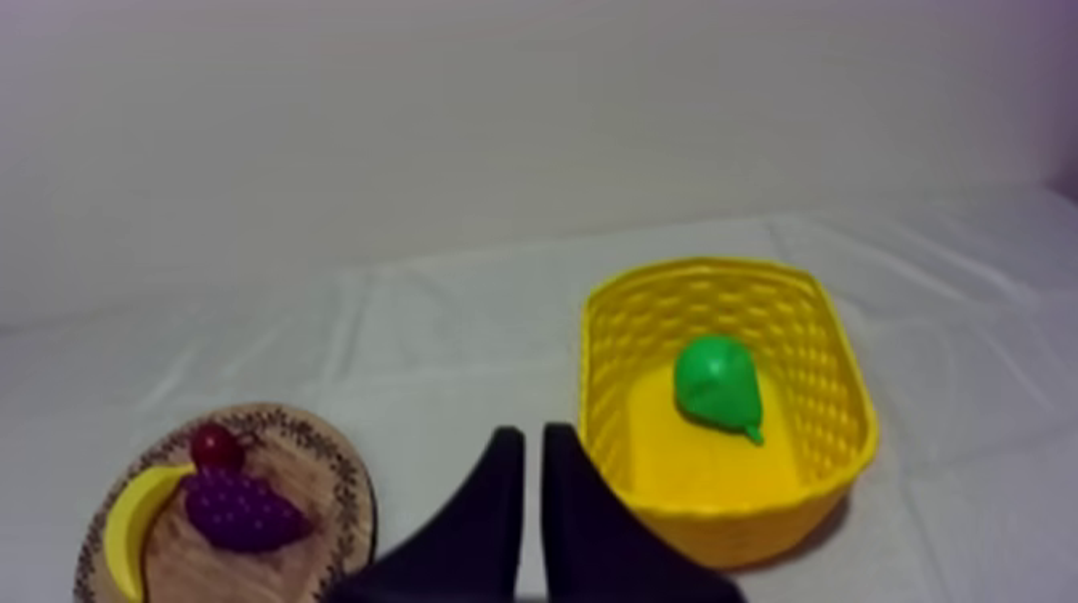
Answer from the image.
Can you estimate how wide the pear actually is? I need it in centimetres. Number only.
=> 6.3
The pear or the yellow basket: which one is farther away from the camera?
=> pear
